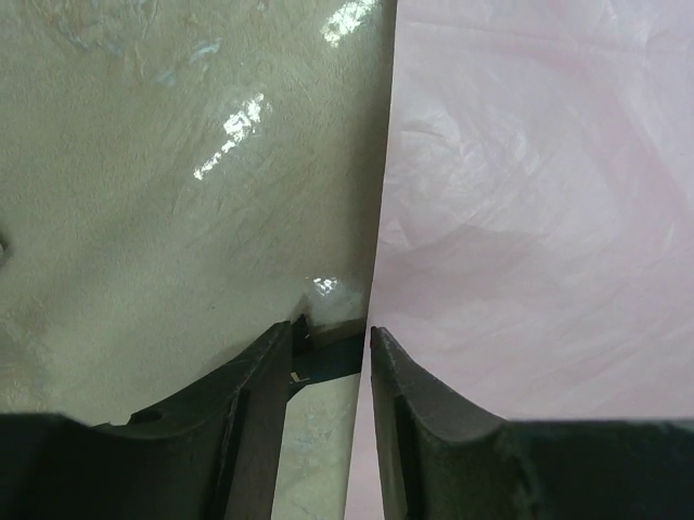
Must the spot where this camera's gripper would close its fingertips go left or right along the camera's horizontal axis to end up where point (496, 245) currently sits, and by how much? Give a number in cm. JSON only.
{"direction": "right", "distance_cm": 6.6}

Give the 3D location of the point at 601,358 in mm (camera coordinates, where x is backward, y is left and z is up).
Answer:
(-194, -115, -44)

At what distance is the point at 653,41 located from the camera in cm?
14.4

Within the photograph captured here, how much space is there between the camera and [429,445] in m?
0.04

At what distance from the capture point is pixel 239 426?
0.07 metres

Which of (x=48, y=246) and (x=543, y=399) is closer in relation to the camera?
(x=48, y=246)

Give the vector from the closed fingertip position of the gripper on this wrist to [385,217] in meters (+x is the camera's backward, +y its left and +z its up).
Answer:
(-0.017, -0.020, 0.042)

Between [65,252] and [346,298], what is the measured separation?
0.374 ft

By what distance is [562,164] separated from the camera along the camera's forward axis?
0.521 feet

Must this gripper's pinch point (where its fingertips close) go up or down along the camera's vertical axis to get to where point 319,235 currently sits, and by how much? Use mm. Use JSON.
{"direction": "up", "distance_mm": 35}

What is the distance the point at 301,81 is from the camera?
0.479ft

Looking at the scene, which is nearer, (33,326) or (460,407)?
(460,407)

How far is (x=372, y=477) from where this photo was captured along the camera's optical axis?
0.22 metres

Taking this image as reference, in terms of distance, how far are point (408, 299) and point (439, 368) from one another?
0.130 ft

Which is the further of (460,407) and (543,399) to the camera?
(543,399)

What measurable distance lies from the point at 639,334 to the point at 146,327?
219 mm

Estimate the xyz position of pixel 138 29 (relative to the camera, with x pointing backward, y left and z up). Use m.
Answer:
(-0.138, 0.071, 0.077)

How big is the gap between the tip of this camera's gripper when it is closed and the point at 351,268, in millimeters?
35

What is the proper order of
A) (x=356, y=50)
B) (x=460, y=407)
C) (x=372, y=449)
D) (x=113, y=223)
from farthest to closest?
(x=372, y=449) → (x=113, y=223) → (x=356, y=50) → (x=460, y=407)

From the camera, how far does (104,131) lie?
5.90 inches

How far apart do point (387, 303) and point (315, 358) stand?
0.04 m

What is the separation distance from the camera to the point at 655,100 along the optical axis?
0.15 meters

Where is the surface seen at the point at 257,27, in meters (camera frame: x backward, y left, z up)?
(-0.139, 0.032, 0.078)

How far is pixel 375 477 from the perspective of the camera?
8.62 inches

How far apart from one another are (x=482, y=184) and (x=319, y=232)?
2.57 inches

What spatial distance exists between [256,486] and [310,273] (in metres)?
0.10

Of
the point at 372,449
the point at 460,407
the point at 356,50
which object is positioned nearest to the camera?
the point at 460,407
